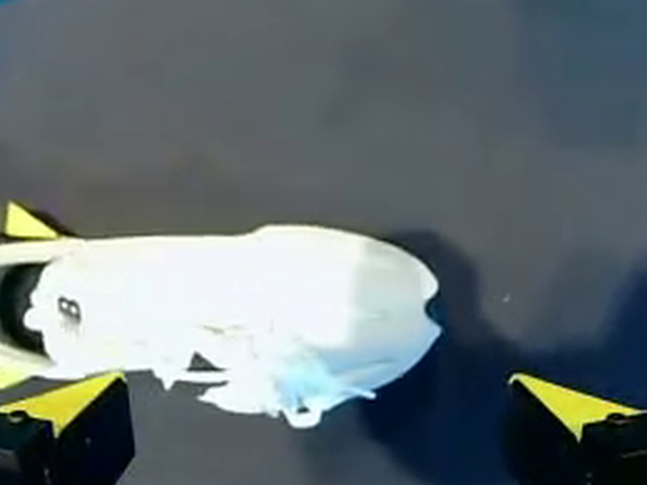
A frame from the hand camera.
The Euclidean distance from the shoe seen at column 212, row 304 to the spot at pixel column 401, row 448 measures 16.2 cm.
In this image, the spot at pixel column 185, row 38 is behind the shoe seen at column 212, row 304 by roughly 9.6 cm.
The direct distance between the spot at pixel column 1, row 143 and the spot at pixel column 185, row 38 works out to 16.8 cm.
The distance separating the spot at pixel column 414, row 254 and the spot at pixel column 578, row 182 is roughly 12.4 cm.
